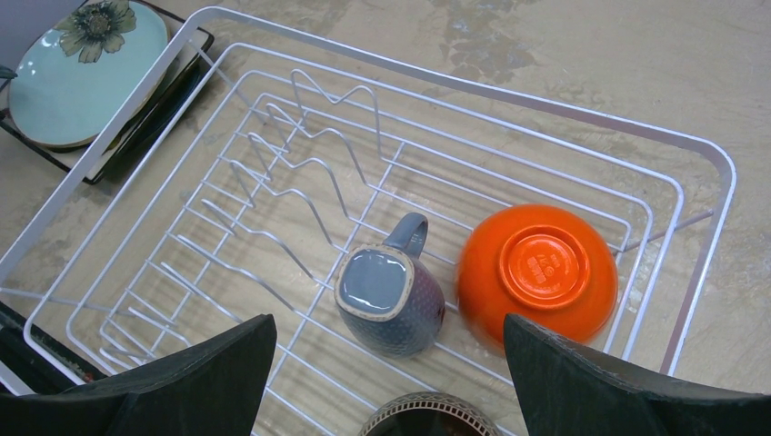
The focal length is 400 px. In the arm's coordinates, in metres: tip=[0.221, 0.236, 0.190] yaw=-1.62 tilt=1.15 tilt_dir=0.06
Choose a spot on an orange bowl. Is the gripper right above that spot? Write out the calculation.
Orange bowl: at (536, 265)
Going straight down, the gripper lands at: (440, 355)
Gap right in the image ≈ 0.069 m
Gap up in the image ≈ 0.043 m
Image right, in the arm's axes = (cos(yaw), sin(yaw)) = (cos(-1.62), sin(-1.62)) = (-0.049, -0.999)
Image up, in the arm's axes = (-sin(yaw), cos(yaw)) = (0.999, -0.049)
Move = gap right * image right + gap up * image up = 0.069 * (-0.049, -0.999) + 0.043 * (0.999, -0.049) = (0.040, -0.071) m
Goal = tip + move = (0.221, 0.236) + (0.040, -0.071) = (0.261, 0.165) m
Distance to move = sqrt(0.040^2 + (-0.071)^2) = 0.081 m
Lined up (within 0.02 m)? 0.081 >= 0.02, so no
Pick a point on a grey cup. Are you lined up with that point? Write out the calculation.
Grey cup: at (389, 299)
Going straight down, the gripper lands at: (440, 355)
Gap right in the image ≈ -0.014 m
Gap up in the image ≈ 0.021 m
Image right, in the arm's axes = (cos(yaw), sin(yaw)) = (cos(-1.62), sin(-1.62)) = (-0.049, -0.999)
Image up, in the arm's axes = (-sin(yaw), cos(yaw)) = (0.999, -0.049)
Move = gap right * image right + gap up * image up = -0.014 * (-0.049, -0.999) + 0.021 * (0.999, -0.049) = (0.022, 0.013) m
Goal = tip + move = (0.221, 0.236) + (0.022, 0.013) = (0.243, 0.249) m
Distance to move = sqrt(0.022^2 + 0.013^2) = 0.026 m
Lined up (within 0.02 m)? 0.026 >= 0.02, so no
